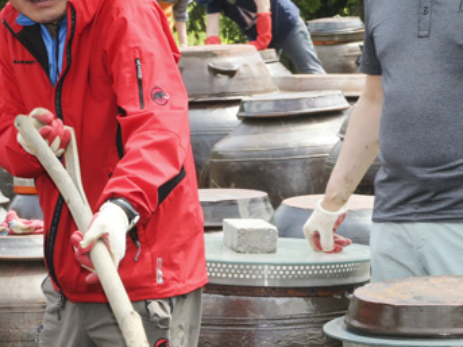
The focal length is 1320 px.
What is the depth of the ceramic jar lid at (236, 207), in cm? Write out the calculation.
Opposite edges: (202, 210), (269, 199)
Physical size ≈ 29.7 cm
Size in pixels = √((269 − 202)² + (210 − 199)²) = 68 px
Distance from the camera = focal length × physical size / size in pixels = 1320 × 29.7 / 68 = 576.5 cm
